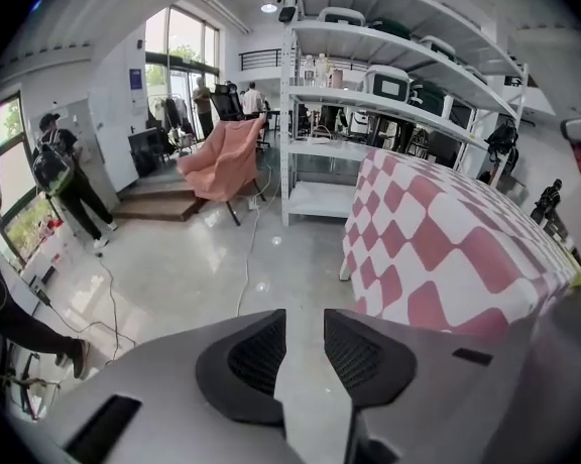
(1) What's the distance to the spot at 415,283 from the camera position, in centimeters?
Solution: 22
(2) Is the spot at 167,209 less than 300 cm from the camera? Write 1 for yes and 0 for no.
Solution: 1
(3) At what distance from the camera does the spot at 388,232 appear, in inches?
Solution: 13
